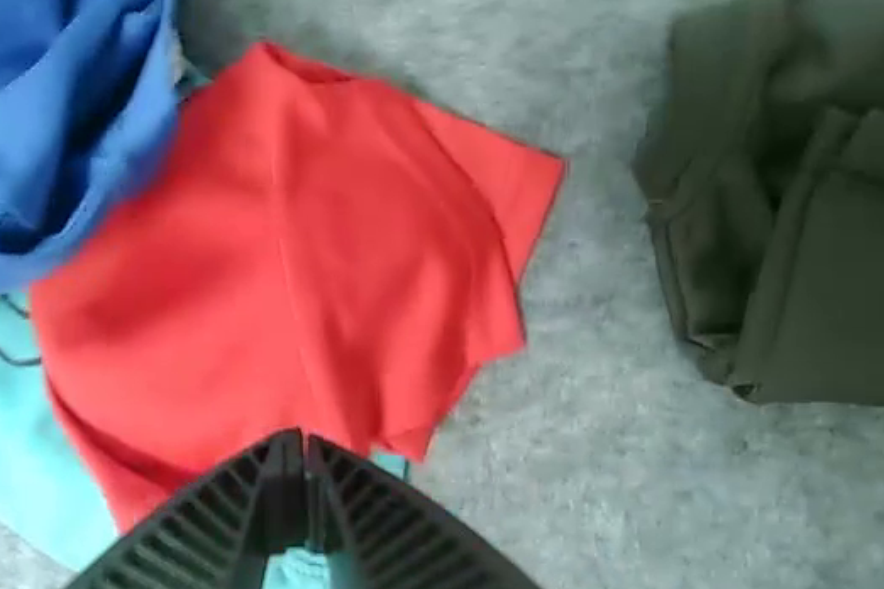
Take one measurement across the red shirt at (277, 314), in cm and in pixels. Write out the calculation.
Real size ~ 16.3 cm
Edges: (113, 512), (446, 113)
Size in pixels = sqrt((446 - 113)**2 + (512 - 113)**2) = 520 px
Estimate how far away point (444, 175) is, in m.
0.248
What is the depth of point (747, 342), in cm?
21.9
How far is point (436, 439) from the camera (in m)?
0.270
